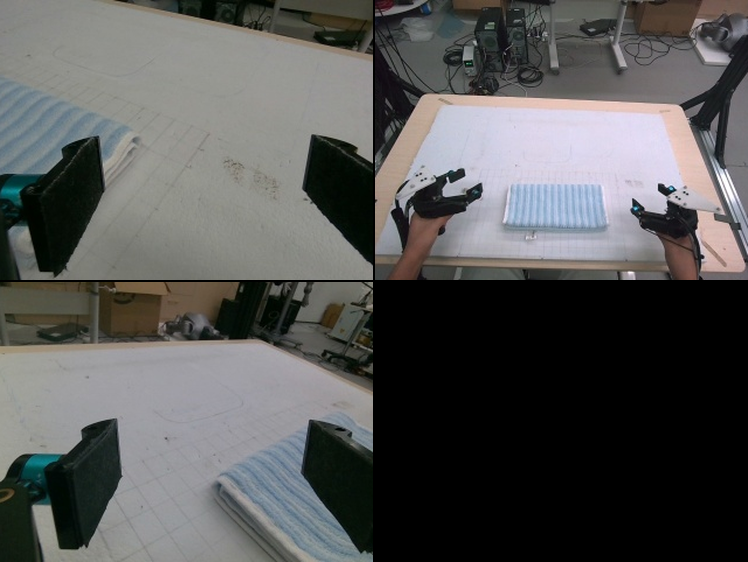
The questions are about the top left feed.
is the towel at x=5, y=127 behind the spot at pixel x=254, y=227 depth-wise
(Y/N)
Y

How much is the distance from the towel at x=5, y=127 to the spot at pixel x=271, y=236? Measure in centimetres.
I'd say 25.7 centimetres.

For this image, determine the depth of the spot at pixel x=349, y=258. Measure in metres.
Approximately 0.166 metres.

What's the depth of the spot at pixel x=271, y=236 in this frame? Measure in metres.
0.175 metres from the camera.

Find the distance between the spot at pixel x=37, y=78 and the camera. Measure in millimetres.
Its depth is about 308 millimetres.

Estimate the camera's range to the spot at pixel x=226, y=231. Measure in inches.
Roughly 6.9 inches.

